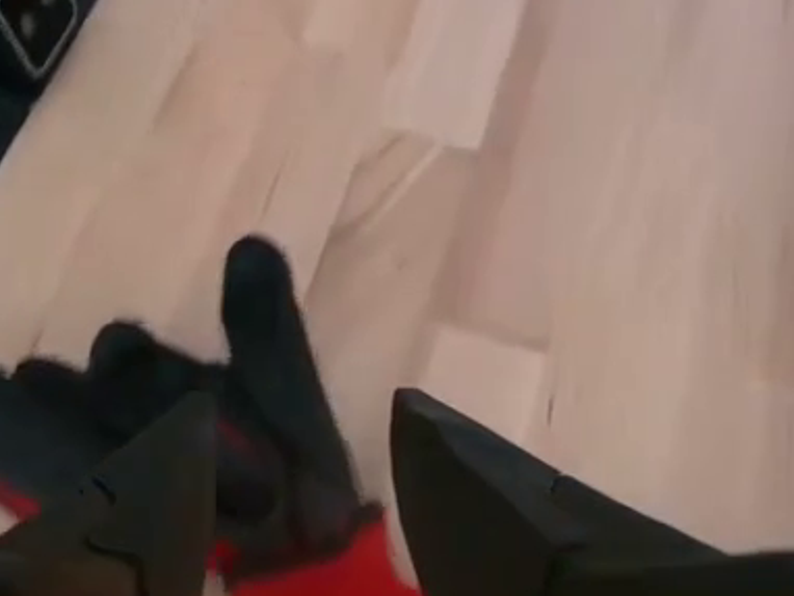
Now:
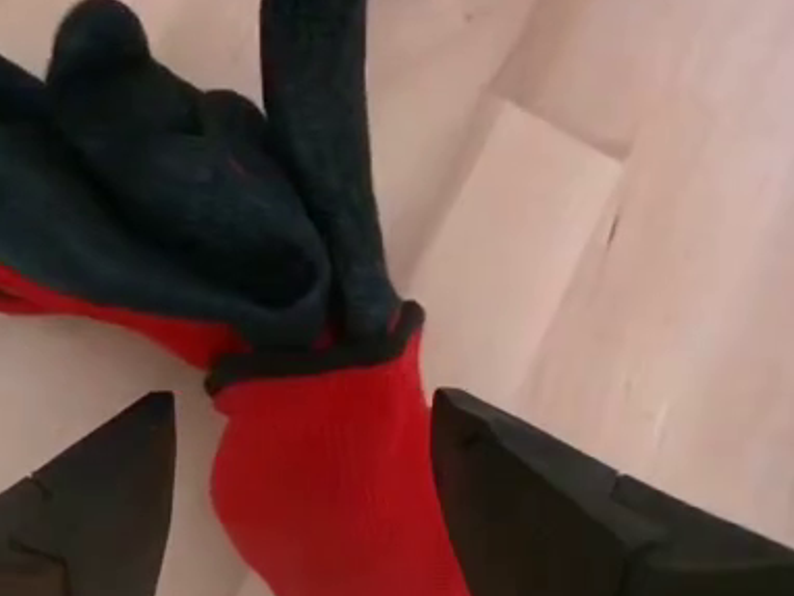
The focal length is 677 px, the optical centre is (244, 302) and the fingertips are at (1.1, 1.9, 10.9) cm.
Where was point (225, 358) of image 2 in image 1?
[230, 565]
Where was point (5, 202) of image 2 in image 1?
[63, 469]
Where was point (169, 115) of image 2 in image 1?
[173, 391]
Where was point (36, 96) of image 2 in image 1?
[80, 387]
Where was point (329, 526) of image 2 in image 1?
out of view
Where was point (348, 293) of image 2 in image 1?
[300, 510]
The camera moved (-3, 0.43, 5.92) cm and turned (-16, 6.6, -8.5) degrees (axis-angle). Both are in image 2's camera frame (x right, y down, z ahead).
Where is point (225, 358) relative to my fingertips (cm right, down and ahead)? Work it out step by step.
Match in image 1: (230, 565)
Lens distortion: small
Corrected for the turn = (230, 565) rotated by (16, -6.6, 8.5) degrees = (131, 356)
Shift in x = 131 - 225 = -94 px
Pixels from centre = 131 - 244 = -113 px
Depth = (focal length * move right - pixels from centre * move ahead) / shift = (677 * (-3) - (-113) * 5.92) / (-94) = (-2031 - (-668.96)) / (-94) = -1362.04 / (-94) = 14.5 cm
Right of the camera = (x - centre x) * depth / focal length = (225 - 244) * 14.5 / 677 = -0.4 cm
Down from the camera = (y - centre y) * depth / focal length = (358 - 302) * 14.5 / 677 = 1.2 cm
From the fingertips = (right, down, depth) - fingertips = (-0.4, 1.2, 14.5) - (1.1, 1.9, 10.9) = (-1.5, -0.7, 3.6) cm
If I closed now, would that point be between the fingertips? no
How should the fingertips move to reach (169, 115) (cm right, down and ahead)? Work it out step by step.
Match in image 1: (173, 391)
Lens distortion: small
Corrected for the turn = (173, 391) rotated by (16, -6.6, 8.5) degrees = (94, 183)
Shift in x = 94 - 169 = -75 px
Pixels from centre = 94 - 244 = -150 px
Depth = (focal length * move right - pixels from centre * move ahead) / shift = (677 * (-3) - (-150) * 5.92) / (-75) = (-2031 - (-888)) / (-75) = -1143 / (-75) = 15.2 cm
Right of the camera = (x - centre x) * depth / focal length = (169 - 244) * 15.2 / 677 = -1.7 cm
Down from the camera = (y - centre y) * depth / focal length = (115 - 302) * 15.2 / 677 = -4.2 cm
From the fingertips = (right, down, depth) - fingertips = (-1.7, -4.2, 15.2) - (1.1, 1.9, 10.9) = (-2.8, -6.1, 4.3) cm
If I closed now, would that point be between the fingertips? no
